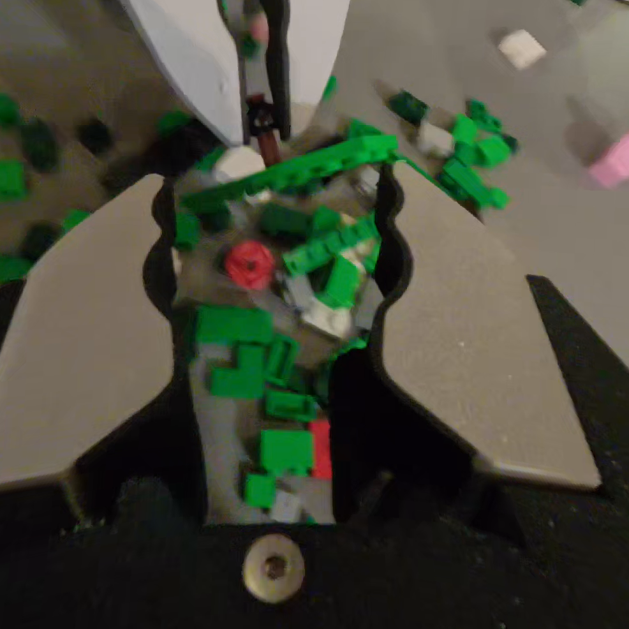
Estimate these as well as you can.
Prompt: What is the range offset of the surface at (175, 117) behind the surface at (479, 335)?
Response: Roughly 9.8 cm.

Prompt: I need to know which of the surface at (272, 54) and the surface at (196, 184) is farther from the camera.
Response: Looks like the surface at (196, 184).

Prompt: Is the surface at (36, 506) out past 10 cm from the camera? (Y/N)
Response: N.

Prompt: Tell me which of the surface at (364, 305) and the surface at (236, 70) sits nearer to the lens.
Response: The surface at (236, 70), it seems.

